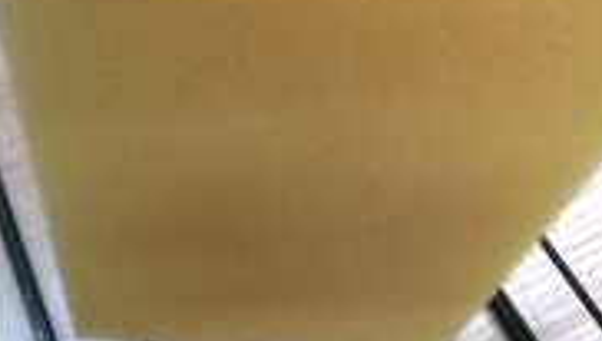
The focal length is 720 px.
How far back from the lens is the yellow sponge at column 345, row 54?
About 70 mm.
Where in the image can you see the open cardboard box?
I can't see the open cardboard box here.
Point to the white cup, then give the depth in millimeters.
This image doesn't seem to have a white cup in it.
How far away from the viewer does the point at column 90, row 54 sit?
About 69 mm.
